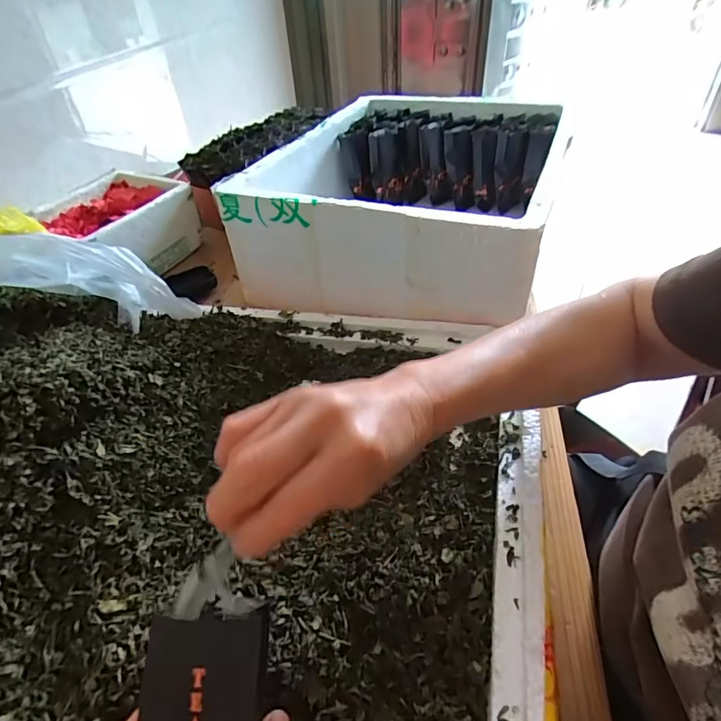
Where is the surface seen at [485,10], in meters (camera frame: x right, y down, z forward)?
(0.595, -1.661, 2.122)

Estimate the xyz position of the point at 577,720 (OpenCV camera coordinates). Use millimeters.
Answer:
(136, 226, 280)

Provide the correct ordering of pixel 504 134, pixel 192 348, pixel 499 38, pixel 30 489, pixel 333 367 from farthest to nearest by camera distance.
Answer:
pixel 499 38
pixel 504 134
pixel 333 367
pixel 192 348
pixel 30 489

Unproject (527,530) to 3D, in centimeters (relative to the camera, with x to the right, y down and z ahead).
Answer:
(11.8, 12.1, 31.8)

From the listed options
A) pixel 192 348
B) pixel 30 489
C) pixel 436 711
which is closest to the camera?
pixel 436 711

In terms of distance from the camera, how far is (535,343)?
0.31 metres

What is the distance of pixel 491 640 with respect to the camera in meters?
0.28

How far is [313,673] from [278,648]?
2.5 centimetres

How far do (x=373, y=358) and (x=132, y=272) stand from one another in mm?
262

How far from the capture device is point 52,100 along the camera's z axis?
0.70m

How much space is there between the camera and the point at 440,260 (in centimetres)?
45.3

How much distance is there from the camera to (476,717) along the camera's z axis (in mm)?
256

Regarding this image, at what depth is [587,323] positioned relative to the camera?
1.030 ft

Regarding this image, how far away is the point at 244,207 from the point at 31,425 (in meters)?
0.31

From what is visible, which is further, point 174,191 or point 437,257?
point 174,191

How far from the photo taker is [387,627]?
0.29 metres

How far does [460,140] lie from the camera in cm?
71.4

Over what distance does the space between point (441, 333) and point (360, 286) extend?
113 millimetres

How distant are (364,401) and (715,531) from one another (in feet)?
0.58

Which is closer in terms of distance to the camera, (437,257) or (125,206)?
(437,257)

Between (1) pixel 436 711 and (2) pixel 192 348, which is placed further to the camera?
(2) pixel 192 348

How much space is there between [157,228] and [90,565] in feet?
1.72

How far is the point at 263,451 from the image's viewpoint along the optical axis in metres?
0.20
